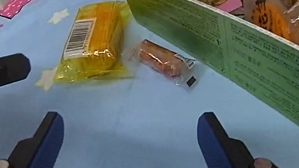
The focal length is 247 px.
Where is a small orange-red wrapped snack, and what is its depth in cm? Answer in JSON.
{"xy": [162, 60], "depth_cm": 20.8}
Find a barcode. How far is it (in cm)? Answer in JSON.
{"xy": [79, 38], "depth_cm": 23.3}
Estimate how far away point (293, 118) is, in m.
0.141
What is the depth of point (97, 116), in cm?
21.2
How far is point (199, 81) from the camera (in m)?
0.200
